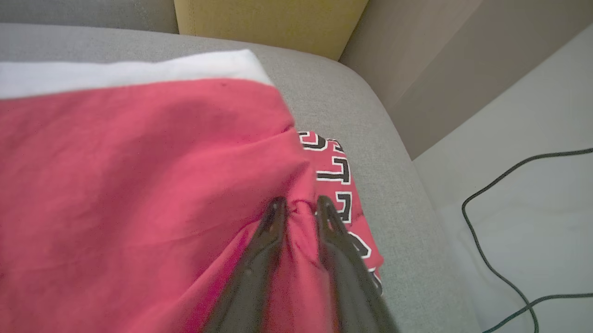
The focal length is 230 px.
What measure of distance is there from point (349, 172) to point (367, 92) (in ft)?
0.724

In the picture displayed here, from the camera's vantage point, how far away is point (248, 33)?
36.1 cm

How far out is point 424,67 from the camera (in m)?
0.320

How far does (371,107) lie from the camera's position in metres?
0.336

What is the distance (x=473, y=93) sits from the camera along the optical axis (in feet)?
1.131

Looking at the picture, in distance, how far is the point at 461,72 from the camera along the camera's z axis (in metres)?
0.318

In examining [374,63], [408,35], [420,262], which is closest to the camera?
[420,262]

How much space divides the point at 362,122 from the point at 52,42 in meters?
0.357

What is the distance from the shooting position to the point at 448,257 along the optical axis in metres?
0.223

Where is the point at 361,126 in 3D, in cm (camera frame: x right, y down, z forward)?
(8.4, -7.6, 29.8)

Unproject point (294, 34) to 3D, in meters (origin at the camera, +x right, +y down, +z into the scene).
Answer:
(-0.003, -0.254, 0.380)

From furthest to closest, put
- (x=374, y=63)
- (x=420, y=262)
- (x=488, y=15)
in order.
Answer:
(x=374, y=63) → (x=488, y=15) → (x=420, y=262)

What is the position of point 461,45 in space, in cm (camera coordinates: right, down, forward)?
(21.4, -18.3, 28.8)

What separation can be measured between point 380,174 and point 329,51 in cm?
30.4

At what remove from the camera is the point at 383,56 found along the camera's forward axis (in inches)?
14.74

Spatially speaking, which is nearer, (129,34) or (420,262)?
(420,262)

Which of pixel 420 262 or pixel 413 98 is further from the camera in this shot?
pixel 413 98

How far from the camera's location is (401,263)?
0.205 m

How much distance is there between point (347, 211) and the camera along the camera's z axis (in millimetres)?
181

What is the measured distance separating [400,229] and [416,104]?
249mm

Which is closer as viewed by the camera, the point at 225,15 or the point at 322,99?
the point at 322,99

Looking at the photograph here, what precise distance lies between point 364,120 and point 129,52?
0.947 ft

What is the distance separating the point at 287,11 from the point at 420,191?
1.069ft
